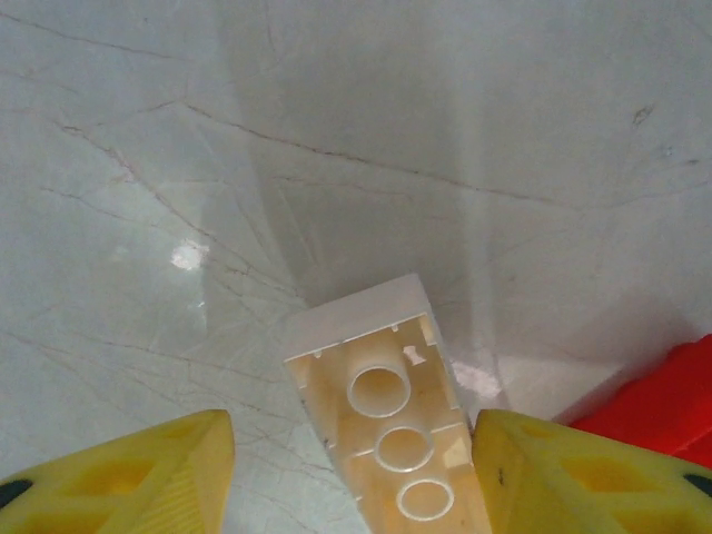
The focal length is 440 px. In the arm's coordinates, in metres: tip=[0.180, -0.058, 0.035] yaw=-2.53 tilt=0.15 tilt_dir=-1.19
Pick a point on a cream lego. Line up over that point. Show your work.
Cream lego: pixel (389, 412)
Where the gripper would land: (352, 428)
Error right in the image ≈ 0.007 m
Error up in the image ≈ 0.006 m
Image right, in the arm's axes = (cos(yaw), sin(yaw)) = (cos(-2.53), sin(-2.53)) = (-0.819, -0.574)
Image up, in the arm's axes = (-sin(yaw), cos(yaw)) = (0.574, -0.819)
Move = error right · image right + error up · image up = 0.007 · (-0.819, -0.574) + 0.006 · (0.574, -0.819) = (-0.002, -0.009) m
Target = tip + move = (0.180, -0.058) + (-0.002, -0.009) = (0.178, -0.067) m
Distance to move = √((-0.002)² + (-0.009)²) = 0.009 m
Lined up before moving (within 0.02 m)? 0.009 < 0.02, so yes
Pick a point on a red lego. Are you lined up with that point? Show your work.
Red lego: pixel (656, 401)
Where the gripper would land: (352, 428)
Error right in the image ≈ 0.071 m
Error up in the image ≈ 0.002 m
Image right, in the arm's axes = (cos(yaw), sin(yaw)) = (cos(-2.53), sin(-2.53)) = (-0.819, -0.574)
Image up, in the arm's axes = (-sin(yaw), cos(yaw)) = (0.574, -0.819)
Move = error right · image right + error up · image up = 0.071 · (-0.819, -0.574) + 0.002 · (0.574, -0.819) = (-0.057, -0.042) m
Target = tip + move = (0.180, -0.058) + (-0.057, -0.042) = (0.123, -0.100) m
Distance to move = √((-0.057)² + (-0.042)²) = 0.071 m
Lined up (within 0.02 m)? 0.071 ≥ 0.02, so no
